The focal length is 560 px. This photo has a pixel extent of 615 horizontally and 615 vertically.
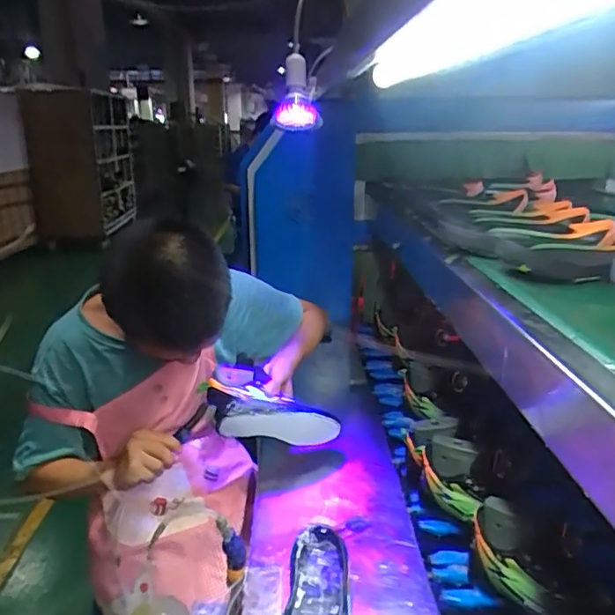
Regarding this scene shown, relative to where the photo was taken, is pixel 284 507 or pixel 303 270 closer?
pixel 284 507

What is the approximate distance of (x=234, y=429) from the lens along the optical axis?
93.8cm

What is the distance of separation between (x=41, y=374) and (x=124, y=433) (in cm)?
17.5

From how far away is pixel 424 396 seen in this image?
3.903ft

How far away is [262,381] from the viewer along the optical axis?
0.997 metres

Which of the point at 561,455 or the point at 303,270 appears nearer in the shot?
the point at 561,455

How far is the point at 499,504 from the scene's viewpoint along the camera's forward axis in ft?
2.523

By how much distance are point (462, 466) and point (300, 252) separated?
105.8cm

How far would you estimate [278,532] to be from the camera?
33.37 inches

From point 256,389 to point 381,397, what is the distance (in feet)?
1.573

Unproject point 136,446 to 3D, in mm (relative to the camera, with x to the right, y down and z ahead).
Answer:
(-267, 216, 876)

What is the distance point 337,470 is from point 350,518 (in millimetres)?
133

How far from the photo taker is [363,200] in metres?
1.650

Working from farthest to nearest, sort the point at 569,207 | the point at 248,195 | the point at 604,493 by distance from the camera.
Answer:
the point at 248,195, the point at 569,207, the point at 604,493

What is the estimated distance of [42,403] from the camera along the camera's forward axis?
0.959 meters

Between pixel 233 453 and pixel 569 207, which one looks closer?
pixel 569 207

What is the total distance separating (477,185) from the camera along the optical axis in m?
1.399

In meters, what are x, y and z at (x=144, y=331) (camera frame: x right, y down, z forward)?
(-0.234, 0.035, 0.809)

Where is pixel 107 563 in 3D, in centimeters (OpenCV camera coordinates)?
(-34.8, 44.6, 97.8)

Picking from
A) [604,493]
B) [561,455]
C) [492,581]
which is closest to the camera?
[604,493]

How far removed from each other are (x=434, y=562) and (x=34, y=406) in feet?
2.332

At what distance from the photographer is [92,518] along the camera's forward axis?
1.038 m

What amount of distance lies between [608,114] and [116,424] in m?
1.517
